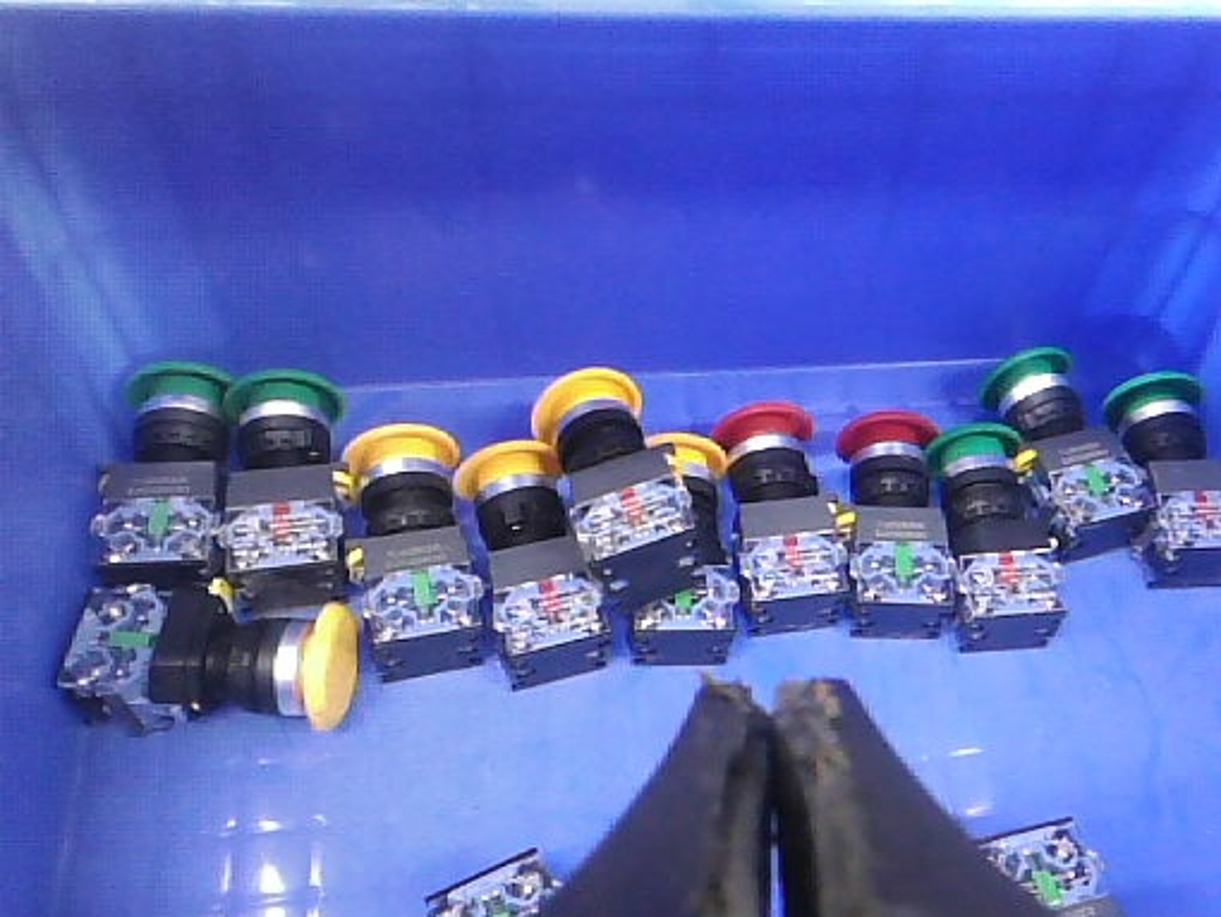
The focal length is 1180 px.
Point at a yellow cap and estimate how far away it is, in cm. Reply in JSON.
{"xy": [587, 384], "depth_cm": 39.4}
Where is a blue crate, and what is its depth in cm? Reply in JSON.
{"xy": [439, 209], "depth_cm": 38.0}
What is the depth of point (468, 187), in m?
0.374
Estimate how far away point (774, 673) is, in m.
0.401
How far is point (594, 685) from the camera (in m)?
0.390
